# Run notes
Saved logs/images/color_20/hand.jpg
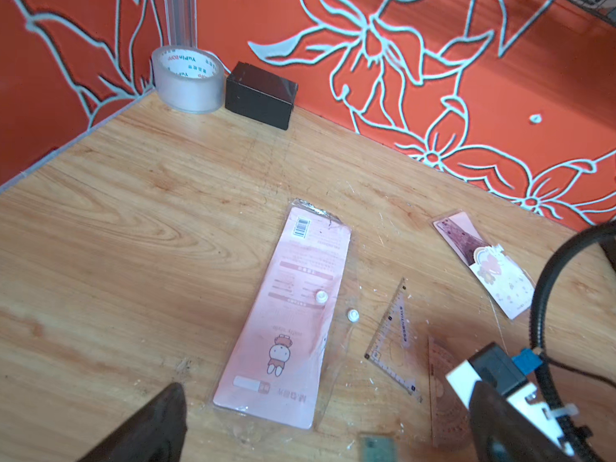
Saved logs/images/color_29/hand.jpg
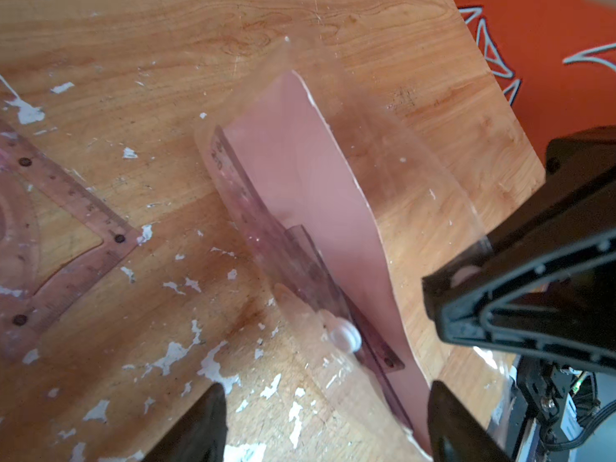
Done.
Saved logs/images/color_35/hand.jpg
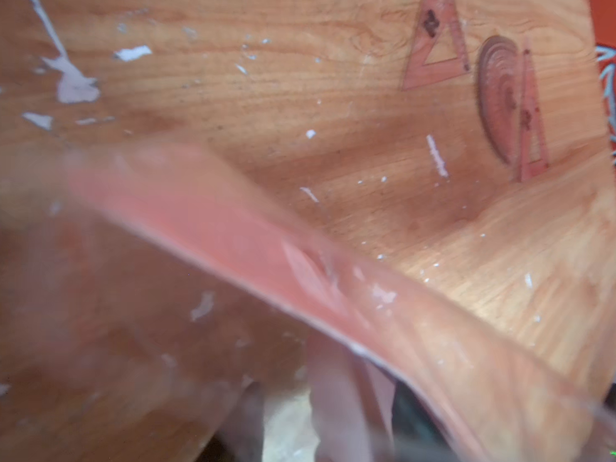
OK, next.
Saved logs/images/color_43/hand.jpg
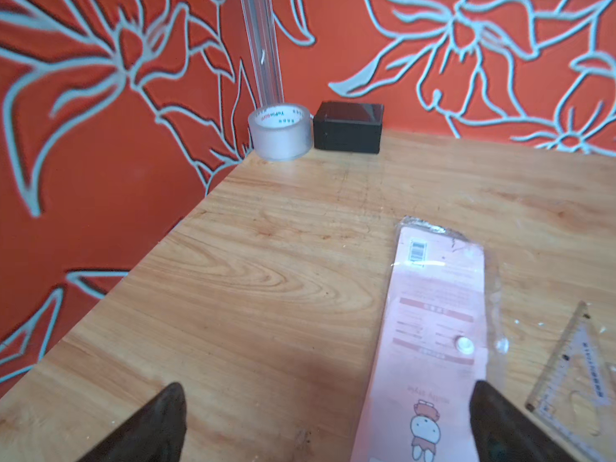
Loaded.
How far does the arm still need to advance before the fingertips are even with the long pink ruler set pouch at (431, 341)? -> 9.6 cm
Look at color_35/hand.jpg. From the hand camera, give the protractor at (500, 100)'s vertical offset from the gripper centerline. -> up by 7.9 cm
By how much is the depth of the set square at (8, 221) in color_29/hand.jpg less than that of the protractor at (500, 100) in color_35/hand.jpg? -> 10.0 cm
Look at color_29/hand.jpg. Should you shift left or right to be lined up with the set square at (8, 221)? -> left
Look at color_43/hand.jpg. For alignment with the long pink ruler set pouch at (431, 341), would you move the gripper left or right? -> right
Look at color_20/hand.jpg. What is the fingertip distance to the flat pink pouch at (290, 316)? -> 18.5 cm
